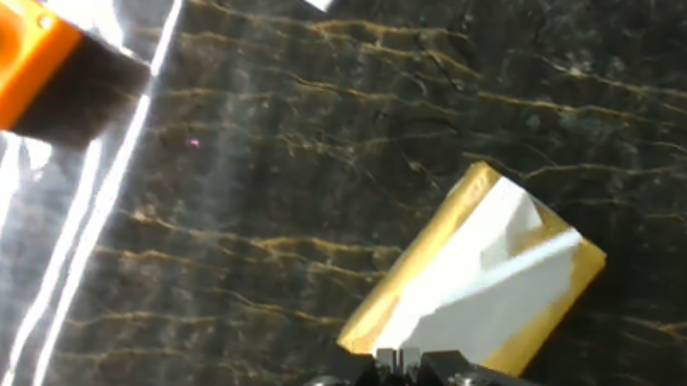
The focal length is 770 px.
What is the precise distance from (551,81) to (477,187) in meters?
0.105

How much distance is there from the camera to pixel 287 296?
1.612ft

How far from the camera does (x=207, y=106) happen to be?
50.8cm

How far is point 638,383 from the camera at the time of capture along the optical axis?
18.22 inches

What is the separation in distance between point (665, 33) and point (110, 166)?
0.367 meters

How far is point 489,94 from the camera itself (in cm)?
48.7

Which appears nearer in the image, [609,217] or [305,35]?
[609,217]

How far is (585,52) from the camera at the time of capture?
0.482 metres

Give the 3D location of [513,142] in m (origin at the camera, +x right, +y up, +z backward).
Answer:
(0.108, 0.032, -0.483)

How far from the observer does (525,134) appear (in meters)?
0.483

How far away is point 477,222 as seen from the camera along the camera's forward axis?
414 millimetres

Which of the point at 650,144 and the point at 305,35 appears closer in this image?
the point at 650,144

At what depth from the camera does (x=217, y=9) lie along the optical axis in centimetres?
51.3

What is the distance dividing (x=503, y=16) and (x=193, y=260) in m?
0.252

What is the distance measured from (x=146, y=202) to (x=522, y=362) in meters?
0.254

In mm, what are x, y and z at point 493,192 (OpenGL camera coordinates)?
(82, 0, -418)

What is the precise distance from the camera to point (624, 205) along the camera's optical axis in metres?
0.472

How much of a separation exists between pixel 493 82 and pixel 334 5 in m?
0.116

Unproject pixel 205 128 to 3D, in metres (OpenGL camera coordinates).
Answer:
(-0.088, 0.042, -0.507)

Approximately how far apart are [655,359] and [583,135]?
5.64 inches
